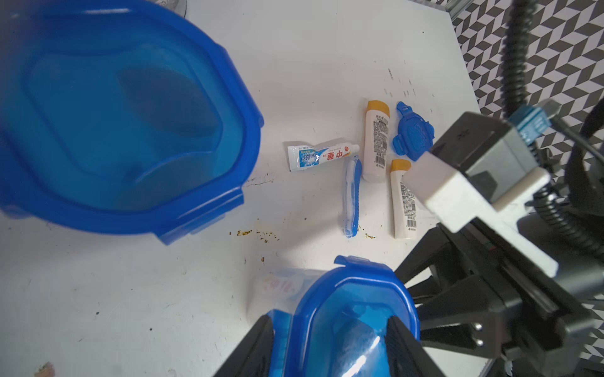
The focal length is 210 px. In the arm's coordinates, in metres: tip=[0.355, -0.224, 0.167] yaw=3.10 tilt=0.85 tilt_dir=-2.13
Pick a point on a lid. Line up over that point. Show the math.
Lid: at (131, 117)
Where the gripper would land: (318, 320)
Offset right in the image ~ -0.080 m
Offset up in the image ~ 0.076 m
Image right, in the arm's axes = (cos(yaw), sin(yaw)) = (cos(3.10), sin(3.10)) = (-0.999, 0.042)
Image up, in the arm's axes = (-sin(yaw), cos(yaw)) = (-0.042, -0.999)
Move = offset right * image right + offset up * image up = -0.080 * (-0.999, 0.042) + 0.076 * (-0.042, -0.999) = (0.077, -0.079) m
Target = tip + move = (0.355, -0.224) + (0.077, -0.079) = (0.432, -0.303) m
Distance to move = sqrt(0.077**2 + (-0.079)**2) = 0.110 m
Already lined up (within 0.02 m)? 0.110 >= 0.02, so no
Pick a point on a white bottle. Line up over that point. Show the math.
White bottle: at (378, 110)
Where the gripper would land: (318, 320)
Offset right in the image ~ 0.163 m
Offset up in the image ~ 0.231 m
Image right, in the arm's axes = (cos(yaw), sin(yaw)) = (cos(3.10), sin(3.10)) = (-0.999, 0.042)
Image up, in the arm's axes = (-sin(yaw), cos(yaw)) = (-0.042, -0.999)
Move = offset right * image right + offset up * image up = 0.163 * (-0.999, 0.042) + 0.231 * (-0.042, -0.999) = (-0.173, -0.224) m
Target = tip + move = (0.355, -0.224) + (-0.173, -0.224) = (0.182, -0.448) m
Distance to move = sqrt((-0.173)**2 + (-0.224)**2) = 0.283 m
Already lined up (within 0.02 m)? 0.283 >= 0.02, so no
